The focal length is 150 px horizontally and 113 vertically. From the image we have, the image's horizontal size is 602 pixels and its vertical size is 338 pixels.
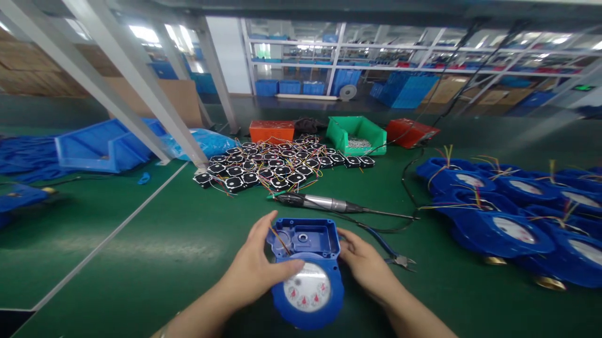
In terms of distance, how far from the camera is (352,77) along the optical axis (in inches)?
142.51

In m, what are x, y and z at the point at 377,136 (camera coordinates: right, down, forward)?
(0.304, -0.159, 0.541)

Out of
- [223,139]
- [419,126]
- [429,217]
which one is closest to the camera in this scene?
[429,217]

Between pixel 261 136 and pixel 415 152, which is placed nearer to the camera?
pixel 261 136

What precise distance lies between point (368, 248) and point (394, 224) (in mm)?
157

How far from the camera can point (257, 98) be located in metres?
4.480

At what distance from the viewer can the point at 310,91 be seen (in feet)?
13.153

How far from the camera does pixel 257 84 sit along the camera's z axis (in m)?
4.286

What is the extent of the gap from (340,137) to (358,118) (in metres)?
0.197

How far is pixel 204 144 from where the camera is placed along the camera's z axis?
47.5 cm

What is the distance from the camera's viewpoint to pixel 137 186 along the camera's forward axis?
40.5 centimetres

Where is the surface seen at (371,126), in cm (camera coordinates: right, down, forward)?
(29.7, -21.7, 57.1)

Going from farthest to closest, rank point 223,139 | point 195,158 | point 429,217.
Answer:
point 223,139
point 195,158
point 429,217

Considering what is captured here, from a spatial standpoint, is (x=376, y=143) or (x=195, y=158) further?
(x=376, y=143)

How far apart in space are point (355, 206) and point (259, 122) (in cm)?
50.6

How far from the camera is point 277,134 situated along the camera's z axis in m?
0.562

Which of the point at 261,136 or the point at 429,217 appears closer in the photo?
the point at 429,217

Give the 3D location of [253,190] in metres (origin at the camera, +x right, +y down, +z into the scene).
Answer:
(-0.111, 0.077, 0.407)

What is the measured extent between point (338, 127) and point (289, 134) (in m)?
0.184

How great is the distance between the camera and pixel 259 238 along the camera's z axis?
201mm

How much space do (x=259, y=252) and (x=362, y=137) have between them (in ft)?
2.136

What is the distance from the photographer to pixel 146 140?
0.451 meters

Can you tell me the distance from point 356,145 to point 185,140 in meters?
0.551
